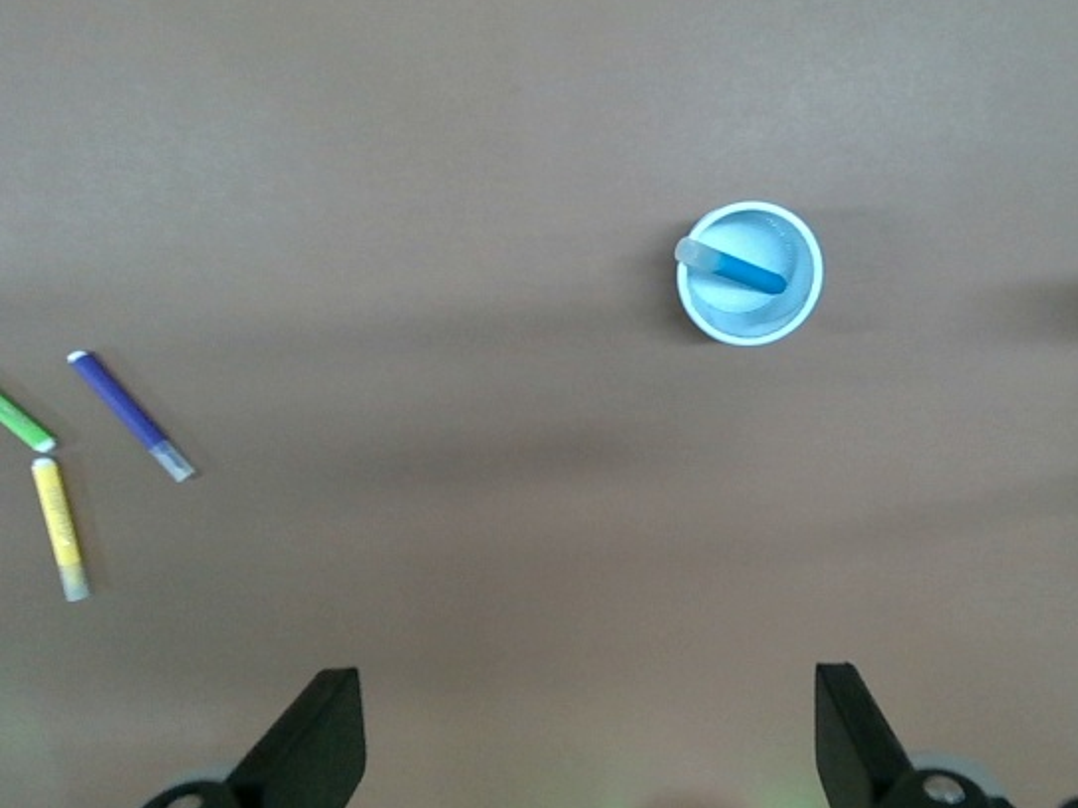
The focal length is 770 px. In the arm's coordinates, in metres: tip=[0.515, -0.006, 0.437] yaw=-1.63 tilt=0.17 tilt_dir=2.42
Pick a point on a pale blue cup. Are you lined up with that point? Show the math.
Pale blue cup: pixel (749, 322)
Spot straight below the gripper: (678, 336)
Offset right in the picture: about 0.051 m
Offset up in the picture: about 0.018 m
Picture right, in the arm's axes = (cos(yaw), sin(yaw)) = (cos(-1.63), sin(-1.63)) = (-0.059, -0.998)
Picture up, in the arm's axes = (-sin(yaw), cos(yaw)) = (0.998, -0.059)
Move = offset right * picture right + offset up * picture up = 0.051 * (-0.059, -0.998) + 0.018 * (0.998, -0.059) = (0.015, -0.052) m
Target = tip + move = (0.515, -0.006) + (0.015, -0.052) = (0.530, -0.058) m
Length of the move = sqrt(0.015^2 + (-0.052)^2) = 0.054 m
Lined up (within 0.02 m)? 0.054 >= 0.02, so no
